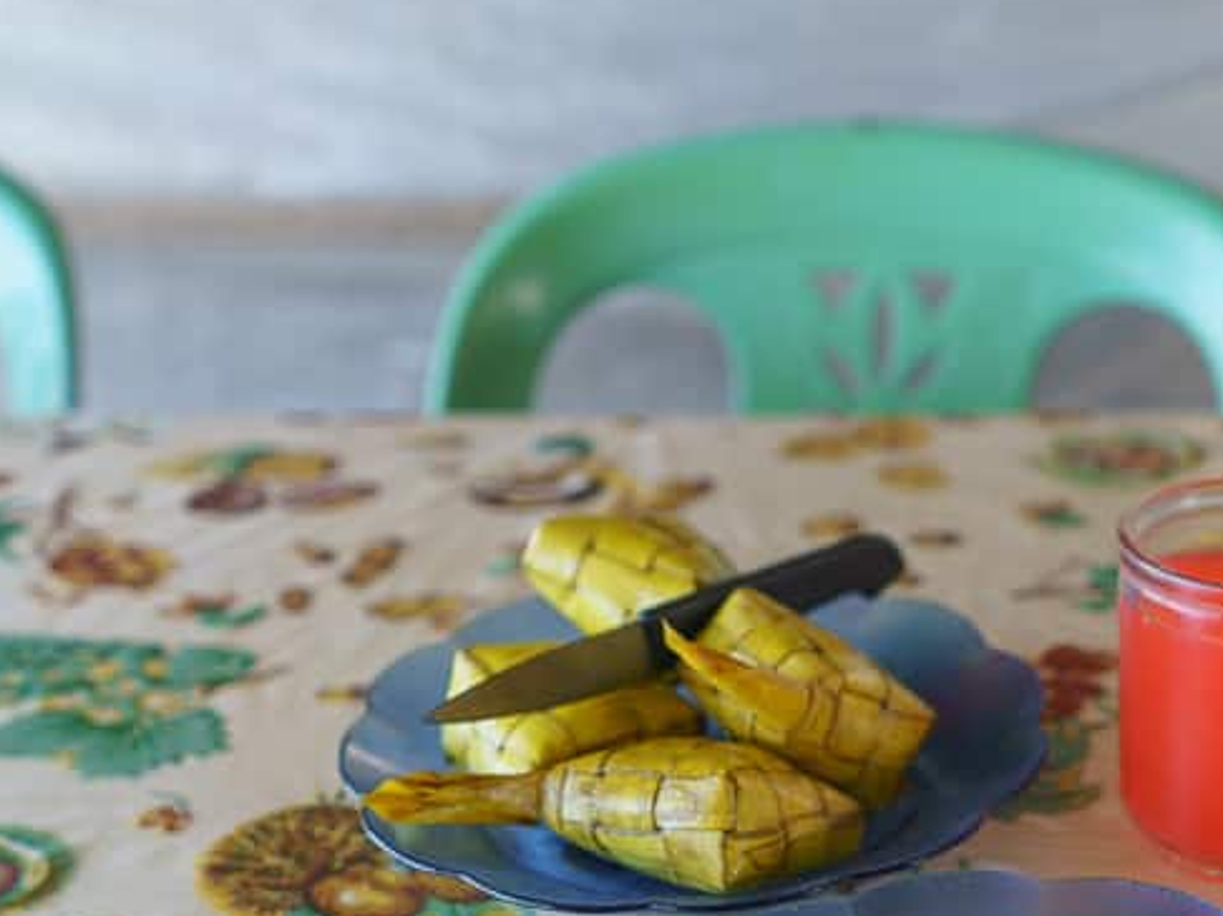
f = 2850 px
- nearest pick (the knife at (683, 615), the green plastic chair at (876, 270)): The knife
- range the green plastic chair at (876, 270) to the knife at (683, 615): 58 centimetres
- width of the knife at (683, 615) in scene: 2 centimetres
